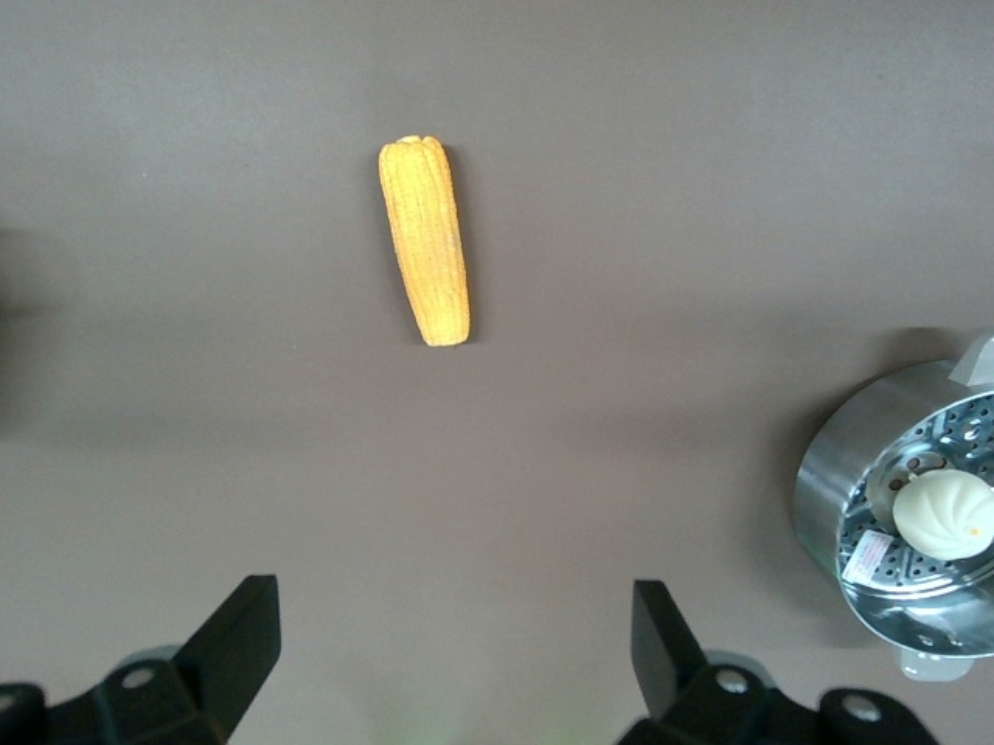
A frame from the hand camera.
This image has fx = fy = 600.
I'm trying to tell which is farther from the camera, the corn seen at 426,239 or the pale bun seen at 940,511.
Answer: The pale bun is further away.
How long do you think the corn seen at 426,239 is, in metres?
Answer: Approximately 0.152 m.
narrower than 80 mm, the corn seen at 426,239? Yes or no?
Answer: Yes.
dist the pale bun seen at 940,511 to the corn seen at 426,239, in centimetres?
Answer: Just about 48.0 cm.
